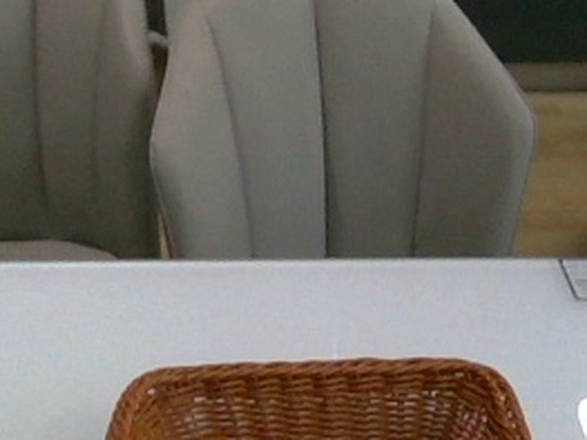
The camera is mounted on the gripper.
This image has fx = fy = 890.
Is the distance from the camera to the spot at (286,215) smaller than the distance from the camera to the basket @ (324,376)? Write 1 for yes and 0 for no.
0

